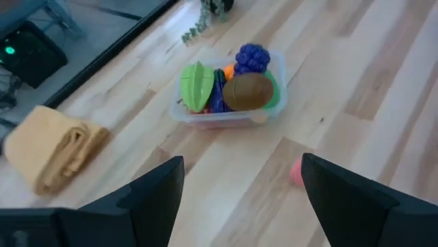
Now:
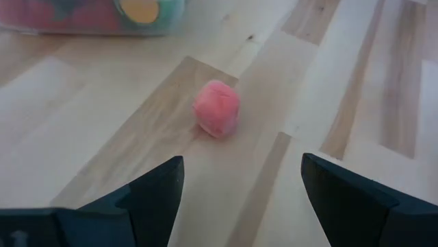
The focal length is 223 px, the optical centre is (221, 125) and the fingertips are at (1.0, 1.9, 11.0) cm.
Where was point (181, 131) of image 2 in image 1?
[282, 184]
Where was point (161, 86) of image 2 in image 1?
[270, 157]
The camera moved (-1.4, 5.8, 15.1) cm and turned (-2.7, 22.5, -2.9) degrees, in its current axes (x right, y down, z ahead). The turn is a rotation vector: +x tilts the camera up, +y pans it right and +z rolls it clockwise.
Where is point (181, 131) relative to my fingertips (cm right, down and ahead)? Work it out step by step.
Same point in image 1: (282, 184)
Lens distortion: small
With the camera's turn undone = (282, 184) rotated by (2.7, -22.5, 2.9) degrees = (190, 172)
Disparity in y = 172 - 131 = 41 px
Pixels from centre = 172 - 125 = 47 px
Depth = (focal length * move down - pixels from centre * move ahead) / disparity = (223 * 5.8 - 47 * 15.1) / 41 = (1293.4 - 709.7) / 41 = 583.7 / 41 = 14.2 cm
Right of the camera = (x - centre x) * depth / focal length = (181 - 221) * 14.2 / 223 = -2.5 cm
Down from the camera = (y - centre y) * depth / focal length = (131 - 125) * 14.2 / 223 = 0.4 cm
From the fingertips = (right, down, depth) - fingertips = (-2.5, 0.4, 14.2) - (1.0, 1.9, 11.0) = (-3.5, -1.5, 3.2) cm
Between the fingers? no
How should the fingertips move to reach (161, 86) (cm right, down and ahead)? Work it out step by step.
Same point in image 1: (270, 157)
Lens distortion: small
With the camera's turn undone = (270, 157) rotated by (2.7, -22.5, 2.9) degrees = (180, 146)
Disparity in y = 146 - 86 = 60 px
Pixels from centre = 146 - 125 = 21 px
Depth = (focal length * move down - pixels from centre * move ahead) / disparity = (223 * 5.8 - 21 * 15.1) / 60 = (1293.4 - 317.1) / 60 = 976.3 / 60 = 16.3 cm
Right of the camera = (x - centre x) * depth / focal length = (161 - 221) * 16.3 / 223 = -4.4 cm
Down from the camera = (y - centre y) * depth / focal length = (86 - 125) * 16.3 / 223 = -2.9 cm
From the fingertips = (right, down, depth) - fingertips = (-4.4, -2.9, 16.3) - (1.0, 1.9, 11.0) = (-5.4, -4.8, 5.3) cm
Between the fingers? no
